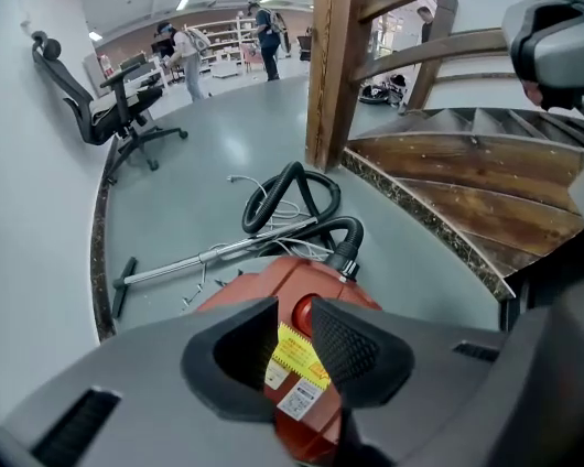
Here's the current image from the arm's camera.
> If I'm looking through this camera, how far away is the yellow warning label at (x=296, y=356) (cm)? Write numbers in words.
eleven centimetres
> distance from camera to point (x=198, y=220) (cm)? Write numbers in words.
sixty-eight centimetres
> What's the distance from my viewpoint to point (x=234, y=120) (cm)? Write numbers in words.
one hundred seventeen centimetres
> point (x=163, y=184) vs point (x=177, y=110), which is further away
point (x=177, y=110)
